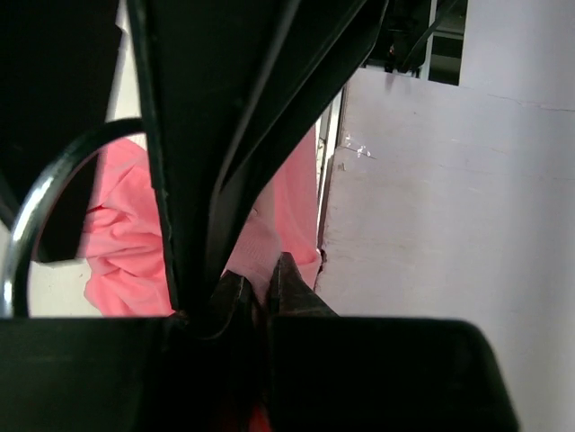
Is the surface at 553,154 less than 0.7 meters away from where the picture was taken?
Yes.
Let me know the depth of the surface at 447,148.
0.384 meters.
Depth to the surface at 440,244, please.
0.376 meters.
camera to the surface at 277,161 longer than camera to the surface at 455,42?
No.
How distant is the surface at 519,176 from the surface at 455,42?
0.166 meters.
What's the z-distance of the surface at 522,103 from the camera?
0.392 meters.
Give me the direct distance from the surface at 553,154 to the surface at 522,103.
0.067 meters.
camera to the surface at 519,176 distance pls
0.386 meters.
